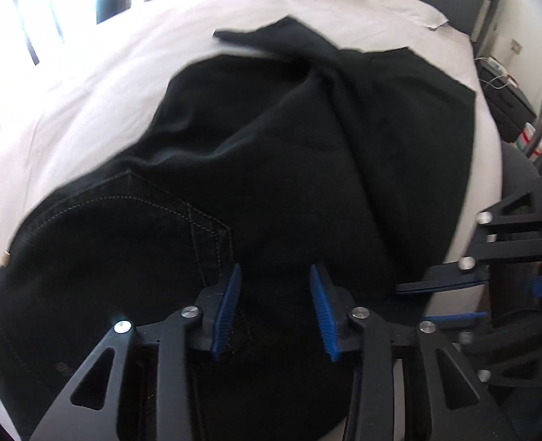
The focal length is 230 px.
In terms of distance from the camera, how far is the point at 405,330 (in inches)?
2.64

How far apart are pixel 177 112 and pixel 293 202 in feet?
0.461

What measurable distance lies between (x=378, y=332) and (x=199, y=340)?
59 mm

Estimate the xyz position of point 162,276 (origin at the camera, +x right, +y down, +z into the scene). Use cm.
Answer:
(-5.8, 3.0, 11.1)

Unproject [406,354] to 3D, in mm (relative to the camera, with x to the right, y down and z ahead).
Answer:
(47, 48, 61)

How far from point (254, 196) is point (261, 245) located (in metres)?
0.028

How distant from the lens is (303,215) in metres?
0.135

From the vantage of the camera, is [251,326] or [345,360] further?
[251,326]

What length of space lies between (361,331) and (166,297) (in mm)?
95

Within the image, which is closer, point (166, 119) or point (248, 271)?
point (248, 271)

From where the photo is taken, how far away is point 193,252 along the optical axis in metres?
0.119

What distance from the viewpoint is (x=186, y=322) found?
0.230 ft

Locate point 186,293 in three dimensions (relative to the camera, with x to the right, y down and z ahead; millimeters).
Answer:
(-45, 39, 113)

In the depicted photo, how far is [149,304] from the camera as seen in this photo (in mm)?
105

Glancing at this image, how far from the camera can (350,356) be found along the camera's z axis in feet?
0.207

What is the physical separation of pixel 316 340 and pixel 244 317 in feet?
0.140

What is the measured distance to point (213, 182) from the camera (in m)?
0.126

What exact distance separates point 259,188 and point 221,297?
67 mm

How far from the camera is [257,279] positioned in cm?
12.7

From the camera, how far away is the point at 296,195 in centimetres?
13.7

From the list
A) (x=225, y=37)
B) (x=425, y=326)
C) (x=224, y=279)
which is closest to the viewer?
(x=425, y=326)

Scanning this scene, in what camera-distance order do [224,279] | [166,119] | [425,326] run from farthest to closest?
[166,119], [224,279], [425,326]

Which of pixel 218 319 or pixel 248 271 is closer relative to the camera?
pixel 218 319
